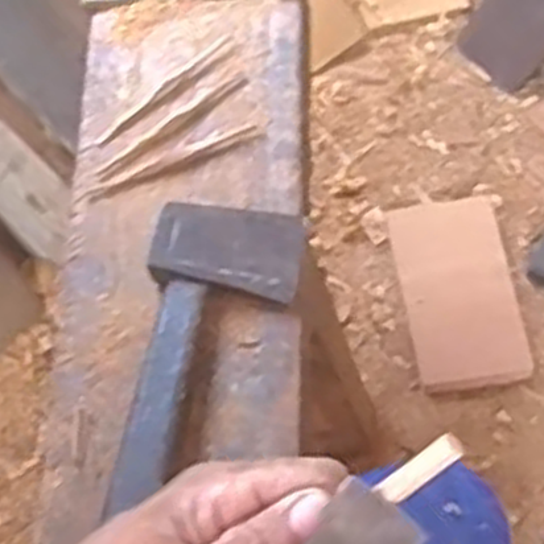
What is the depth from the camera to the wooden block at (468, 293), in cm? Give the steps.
Edges: (440, 202), (480, 388)
Actual size across the view ≈ 26.2 cm
Size in pixels = √((480 − 440)² + (388 − 202)²) = 190 px
Focal length ≈ 1010 px
Depth = focal length × actual size / size in pixels = 1010 × 26.2 / 190 = 139.3 cm
